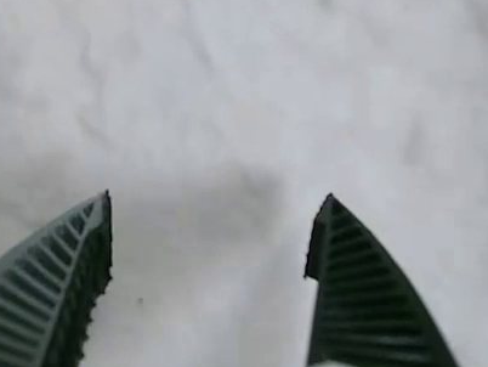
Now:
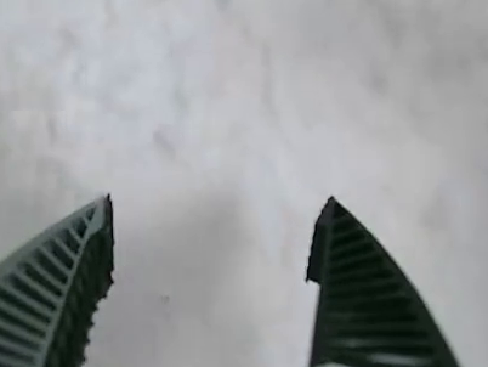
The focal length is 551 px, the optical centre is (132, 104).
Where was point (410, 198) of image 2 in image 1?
[381, 128]
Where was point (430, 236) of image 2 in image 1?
[408, 165]
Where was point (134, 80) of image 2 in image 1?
[31, 57]
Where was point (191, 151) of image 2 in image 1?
[123, 128]
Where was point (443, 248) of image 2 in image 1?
[424, 175]
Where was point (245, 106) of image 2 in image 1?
[172, 60]
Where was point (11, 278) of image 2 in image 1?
on the gripper
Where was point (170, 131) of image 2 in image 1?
[93, 110]
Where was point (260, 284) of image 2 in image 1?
[235, 256]
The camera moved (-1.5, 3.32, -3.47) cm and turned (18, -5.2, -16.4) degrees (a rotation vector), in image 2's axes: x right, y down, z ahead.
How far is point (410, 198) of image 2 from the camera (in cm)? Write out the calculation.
Match in image 1: (381, 128)
Lens distortion: small
Without the rotation = (381, 128) rotated by (-18, 5.2, 16.4) degrees = (423, 404)
Parallax in y = 404 − 198 = 206 px
Pixels from centre = 404 − 104 = 300 px
Depth = (focal length × move down − pixels from centre × move ahead) ÷ parallax = (551 × 3.32 − 300 × (-3.47)) ÷ 206 = (1829.32 − (-1041)) ÷ 206 = 2870.32 ÷ 206 = 13.9 cm
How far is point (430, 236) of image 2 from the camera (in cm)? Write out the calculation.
Match in image 1: (408, 165)
Lens distortion: small
Without the rotation = (408, 165) rotated by (-18, 5.2, 16.4) degrees = (450, 461)
Parallax in y = 461 − 236 = 225 px
Pixels from centre = 461 − 104 = 357 px
Depth = (focal length × move down − pixels from centre × move ahead) ÷ parallax = (551 × 3.32 − 357 × (-3.47)) ÷ 225 = (1829.32 − (-1238.79)) ÷ 225 = 3068.11 ÷ 225 = 13.6 cm
